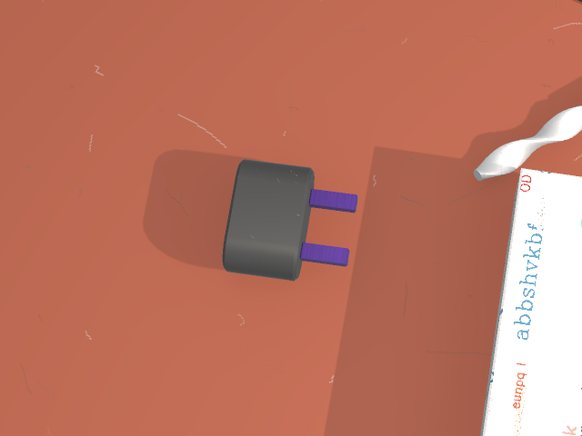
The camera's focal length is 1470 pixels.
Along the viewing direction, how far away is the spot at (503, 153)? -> about 22.7 inches
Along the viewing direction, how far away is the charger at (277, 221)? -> about 22.0 inches
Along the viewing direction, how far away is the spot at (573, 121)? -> about 22.8 inches
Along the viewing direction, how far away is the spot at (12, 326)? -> about 22.8 inches
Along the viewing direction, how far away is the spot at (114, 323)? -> about 22.7 inches
